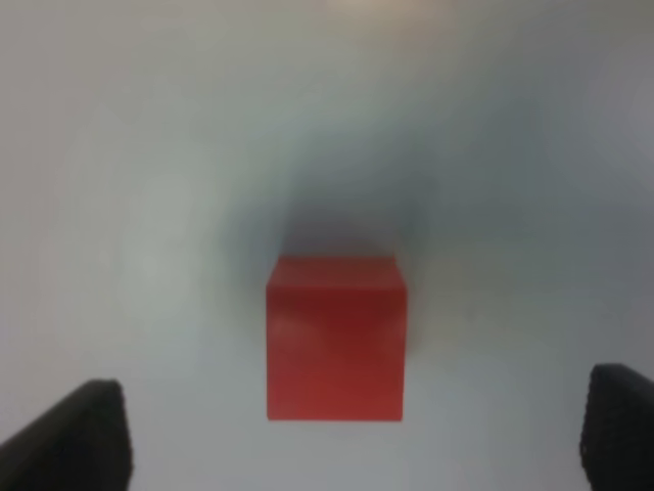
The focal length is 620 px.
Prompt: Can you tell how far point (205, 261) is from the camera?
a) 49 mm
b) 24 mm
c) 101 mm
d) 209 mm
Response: d

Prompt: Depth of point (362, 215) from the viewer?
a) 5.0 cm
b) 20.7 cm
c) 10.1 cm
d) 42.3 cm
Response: b

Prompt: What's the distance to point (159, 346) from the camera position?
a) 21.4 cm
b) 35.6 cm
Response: a

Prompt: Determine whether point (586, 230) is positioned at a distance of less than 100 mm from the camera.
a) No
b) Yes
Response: a

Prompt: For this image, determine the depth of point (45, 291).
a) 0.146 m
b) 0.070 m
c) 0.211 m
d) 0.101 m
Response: c

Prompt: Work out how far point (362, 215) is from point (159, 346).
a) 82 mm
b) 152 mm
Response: a

